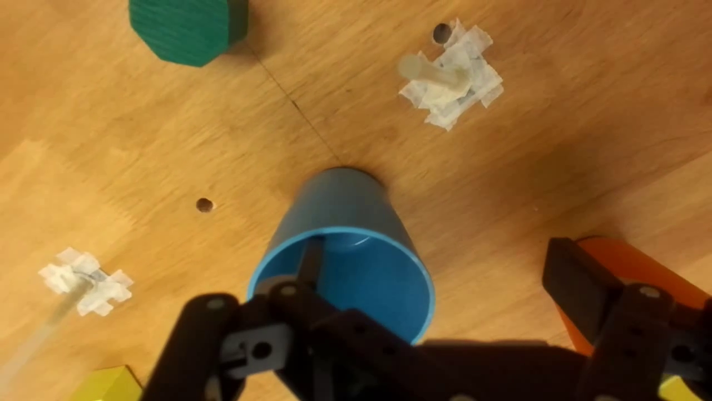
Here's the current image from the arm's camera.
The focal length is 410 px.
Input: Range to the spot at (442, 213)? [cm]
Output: About 24.7 centimeters from the camera.
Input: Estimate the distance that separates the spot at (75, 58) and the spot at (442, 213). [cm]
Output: It comes to 20.9 centimeters.
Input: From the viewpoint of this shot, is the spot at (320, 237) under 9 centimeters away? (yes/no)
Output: No
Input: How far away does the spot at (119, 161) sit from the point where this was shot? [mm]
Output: Depth: 224 millimeters.
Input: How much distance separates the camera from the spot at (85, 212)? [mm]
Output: Its depth is about 238 millimeters.
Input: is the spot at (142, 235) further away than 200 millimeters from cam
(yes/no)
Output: Yes
